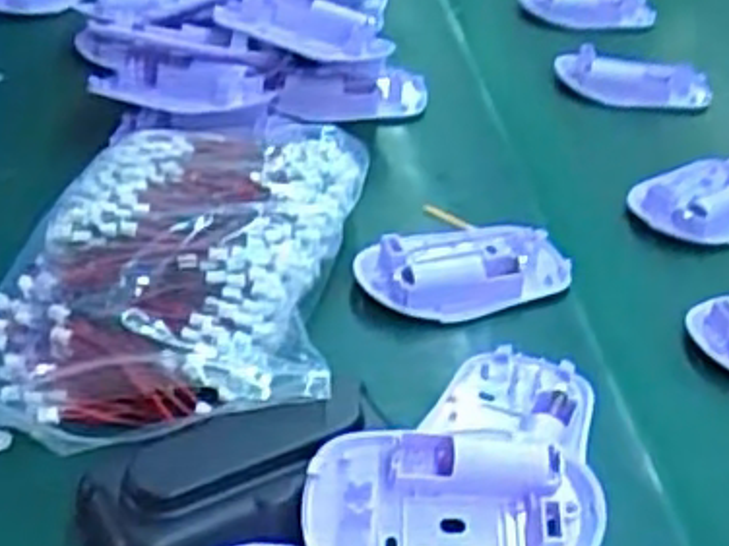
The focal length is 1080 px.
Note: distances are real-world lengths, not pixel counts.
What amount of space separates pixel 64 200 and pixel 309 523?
0.190 m

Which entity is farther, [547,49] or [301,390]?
[547,49]

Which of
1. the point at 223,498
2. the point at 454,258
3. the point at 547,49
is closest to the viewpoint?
the point at 223,498

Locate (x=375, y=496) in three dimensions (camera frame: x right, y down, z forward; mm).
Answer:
(3, 73, 351)

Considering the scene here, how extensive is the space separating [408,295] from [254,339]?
75 millimetres

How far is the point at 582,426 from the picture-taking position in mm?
398

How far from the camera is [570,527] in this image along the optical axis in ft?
1.154

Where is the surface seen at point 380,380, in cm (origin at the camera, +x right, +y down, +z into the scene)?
(0.7, 4.3, 43.0)

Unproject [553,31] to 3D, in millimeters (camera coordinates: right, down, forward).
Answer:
(124, -158, 704)

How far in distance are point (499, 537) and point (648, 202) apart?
0.783 feet

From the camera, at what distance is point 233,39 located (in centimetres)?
56.6

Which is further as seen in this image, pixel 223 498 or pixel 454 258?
pixel 454 258

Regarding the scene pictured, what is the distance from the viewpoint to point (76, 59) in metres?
0.628

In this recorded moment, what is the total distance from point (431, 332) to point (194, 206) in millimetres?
112

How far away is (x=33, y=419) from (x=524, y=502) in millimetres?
180

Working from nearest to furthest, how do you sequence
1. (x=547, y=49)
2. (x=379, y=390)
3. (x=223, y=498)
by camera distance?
(x=223, y=498) → (x=379, y=390) → (x=547, y=49)

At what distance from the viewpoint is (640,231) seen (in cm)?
53.2

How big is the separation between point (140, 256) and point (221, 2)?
0.220 m

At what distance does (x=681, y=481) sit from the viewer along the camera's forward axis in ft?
1.328

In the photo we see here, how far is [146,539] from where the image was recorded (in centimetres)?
34.7

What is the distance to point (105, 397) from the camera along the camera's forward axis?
1.313 ft

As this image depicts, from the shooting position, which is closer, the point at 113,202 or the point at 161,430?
the point at 161,430

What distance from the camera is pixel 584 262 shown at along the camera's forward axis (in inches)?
19.74
